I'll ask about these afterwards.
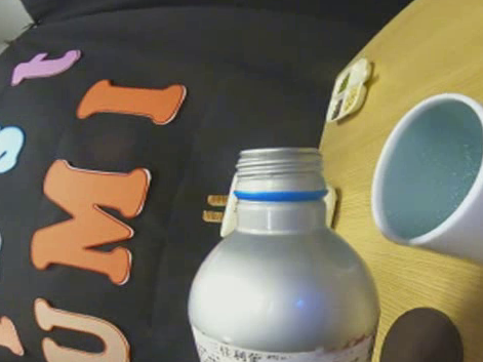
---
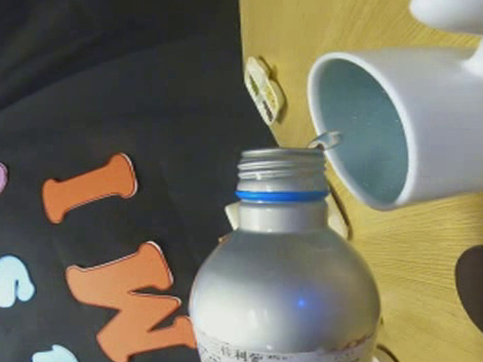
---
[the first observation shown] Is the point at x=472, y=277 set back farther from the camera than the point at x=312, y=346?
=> Yes.
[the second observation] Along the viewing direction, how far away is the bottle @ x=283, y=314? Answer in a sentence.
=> Looking through the camera, the bottle @ x=283, y=314 is about 82 mm away.
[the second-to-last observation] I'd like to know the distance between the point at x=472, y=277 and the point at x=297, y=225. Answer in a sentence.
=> The direct distance between the point at x=472, y=277 and the point at x=297, y=225 works out to 132 mm.
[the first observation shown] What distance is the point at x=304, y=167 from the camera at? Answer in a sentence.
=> The estimated depth of the point at x=304, y=167 from the camera is 98 mm.
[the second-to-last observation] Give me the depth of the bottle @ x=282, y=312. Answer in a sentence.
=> The z-distance from the camera to the bottle @ x=282, y=312 is 82 mm.
